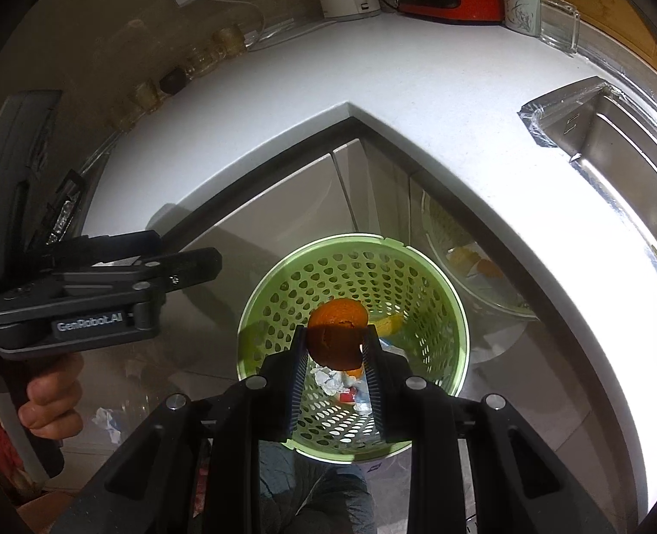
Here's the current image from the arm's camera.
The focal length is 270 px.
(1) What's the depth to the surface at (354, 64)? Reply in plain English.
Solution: Looks like 26 cm.
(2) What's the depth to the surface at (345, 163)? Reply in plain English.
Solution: Looks like 28 cm.
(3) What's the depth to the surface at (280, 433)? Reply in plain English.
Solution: Looks like 6 cm.
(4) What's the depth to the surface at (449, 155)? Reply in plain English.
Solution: Looks like 15 cm.
